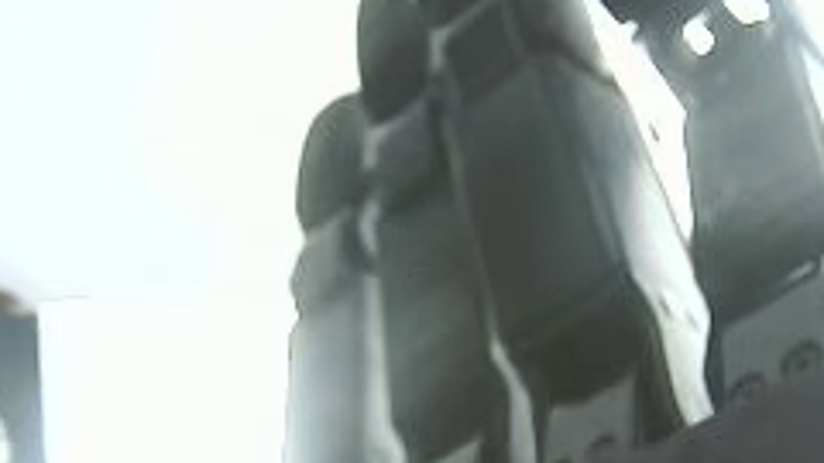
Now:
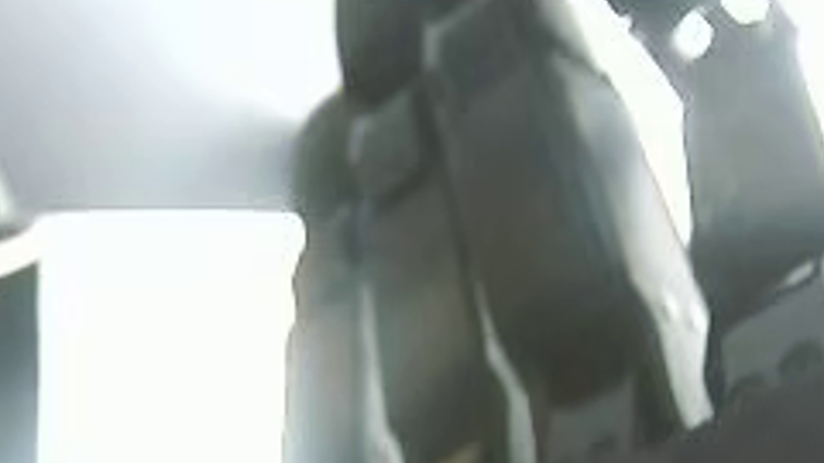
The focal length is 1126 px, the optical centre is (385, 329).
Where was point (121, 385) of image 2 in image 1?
out of view
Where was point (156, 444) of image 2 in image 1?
out of view
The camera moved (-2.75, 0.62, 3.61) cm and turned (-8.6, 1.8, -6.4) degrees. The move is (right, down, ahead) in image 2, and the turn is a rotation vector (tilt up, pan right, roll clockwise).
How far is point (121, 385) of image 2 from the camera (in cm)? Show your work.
In image 1: out of view, so can't triangulate
Depth ≈ 59.0 cm
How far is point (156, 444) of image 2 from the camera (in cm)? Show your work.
In image 1: out of view, so can't triangulate
Depth ≈ 59.4 cm
